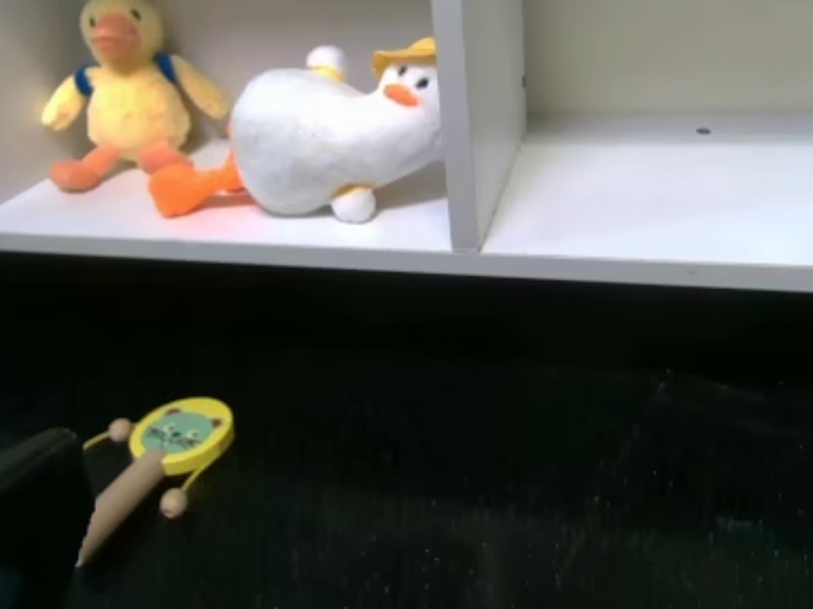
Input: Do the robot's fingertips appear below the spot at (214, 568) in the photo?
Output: Nope.
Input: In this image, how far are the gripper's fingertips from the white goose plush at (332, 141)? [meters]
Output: Distance is 0.259 m.
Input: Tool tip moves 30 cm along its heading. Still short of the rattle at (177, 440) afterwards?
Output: Nope
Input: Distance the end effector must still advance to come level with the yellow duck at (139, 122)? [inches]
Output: 13.9 in.
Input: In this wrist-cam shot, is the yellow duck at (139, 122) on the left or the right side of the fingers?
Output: From what I can see, left.
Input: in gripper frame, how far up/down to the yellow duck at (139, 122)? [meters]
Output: The TCP, moving up or down in the gripper's frame to center on the yellow duck at (139, 122), needs to go 0.074 m down.
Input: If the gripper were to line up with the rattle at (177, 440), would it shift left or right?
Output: Left, as far as I can tell.
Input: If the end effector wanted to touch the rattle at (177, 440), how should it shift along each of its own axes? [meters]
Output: Using the gripper's own axes, the move from the fingertips to the rattle at (177, 440) is 0.122 m to the left, 0.174 m down and 0.174 m forward.
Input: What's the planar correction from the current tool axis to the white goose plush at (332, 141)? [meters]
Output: It's 0.048 m to the left and 0.048 m down in the gripper's frame.
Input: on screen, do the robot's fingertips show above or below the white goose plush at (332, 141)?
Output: In the image, the robot's fingertips are below the white goose plush at (332, 141).
